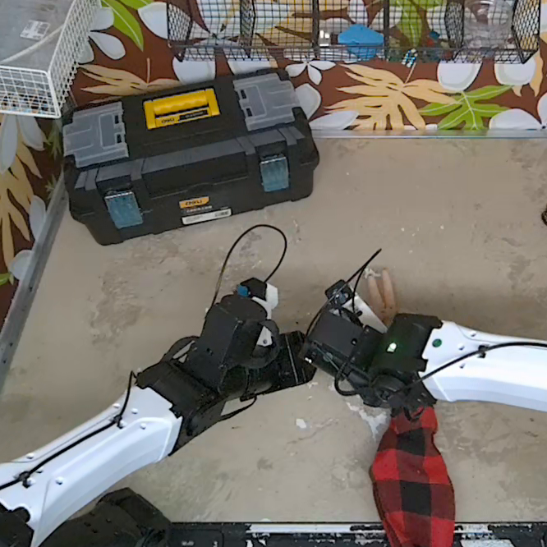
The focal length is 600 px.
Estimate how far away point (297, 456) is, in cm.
84.4
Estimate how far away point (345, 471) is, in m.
0.831
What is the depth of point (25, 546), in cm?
42.0
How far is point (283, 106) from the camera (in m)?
1.024
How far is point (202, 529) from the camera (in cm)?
79.5
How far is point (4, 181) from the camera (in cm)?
100.3
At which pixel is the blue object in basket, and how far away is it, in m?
(364, 43), 0.954 m
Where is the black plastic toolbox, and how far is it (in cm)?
(189, 154), 97.0 cm
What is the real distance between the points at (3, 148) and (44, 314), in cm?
28.5
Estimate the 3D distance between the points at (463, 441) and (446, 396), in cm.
33.0
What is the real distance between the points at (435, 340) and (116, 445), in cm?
30.5
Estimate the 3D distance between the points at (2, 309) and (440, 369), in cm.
81.2
